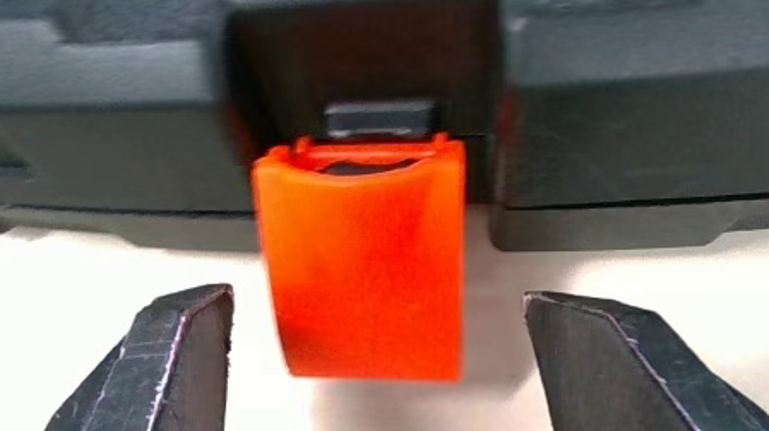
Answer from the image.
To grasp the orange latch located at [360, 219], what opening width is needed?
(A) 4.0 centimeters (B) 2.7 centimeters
B
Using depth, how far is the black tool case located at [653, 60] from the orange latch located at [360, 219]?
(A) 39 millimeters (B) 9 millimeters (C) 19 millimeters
A
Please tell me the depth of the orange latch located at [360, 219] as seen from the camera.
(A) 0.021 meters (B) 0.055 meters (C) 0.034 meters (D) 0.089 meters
D
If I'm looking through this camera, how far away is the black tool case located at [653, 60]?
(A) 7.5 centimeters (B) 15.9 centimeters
A
